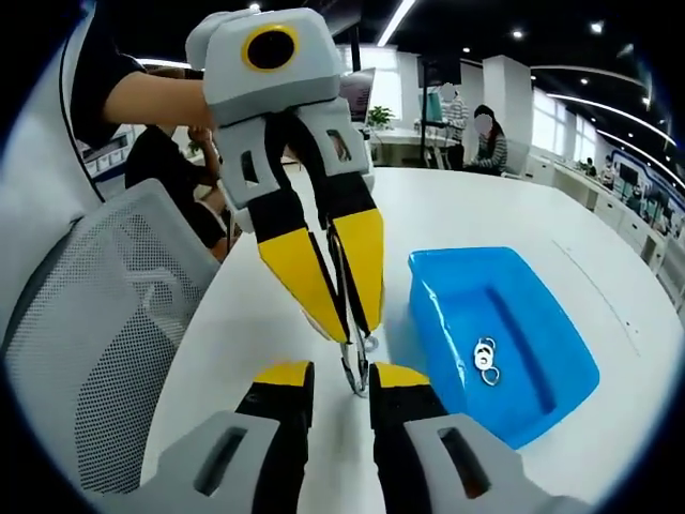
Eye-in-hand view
Estimate the camera's range to the point at <263, 350>. No need to be exact. Say it as you would aloud. seventeen centimetres
Estimate the camera's range to the point at <222, 388>. No need to be exact. Say it as you would aloud. fourteen centimetres
Estimate the camera's range to the point at <390, 295>. No need to be exact. Say it as you would aloud. twenty-two centimetres
